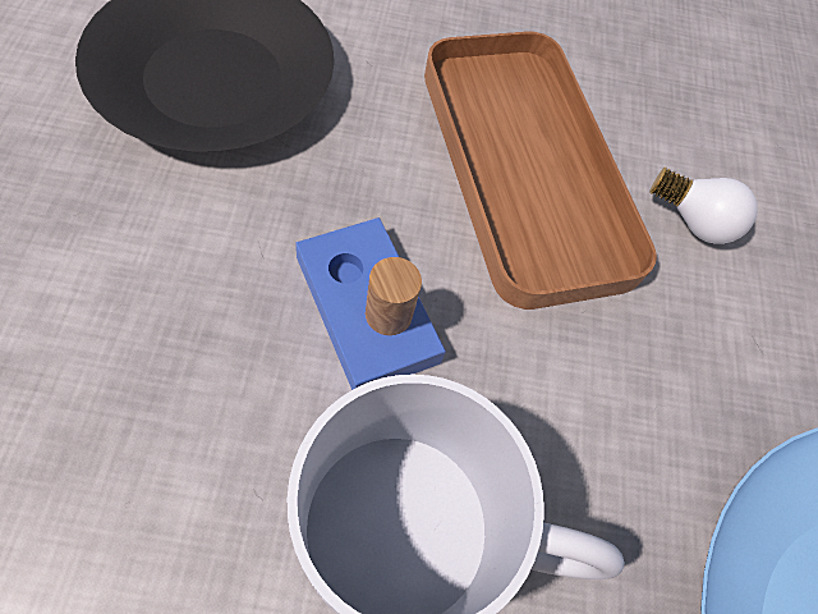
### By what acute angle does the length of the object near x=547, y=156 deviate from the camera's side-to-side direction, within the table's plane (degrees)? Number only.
76

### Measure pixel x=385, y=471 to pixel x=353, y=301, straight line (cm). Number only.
8.0

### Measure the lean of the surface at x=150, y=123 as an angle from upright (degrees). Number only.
59

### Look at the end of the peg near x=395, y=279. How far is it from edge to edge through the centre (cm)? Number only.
2.3

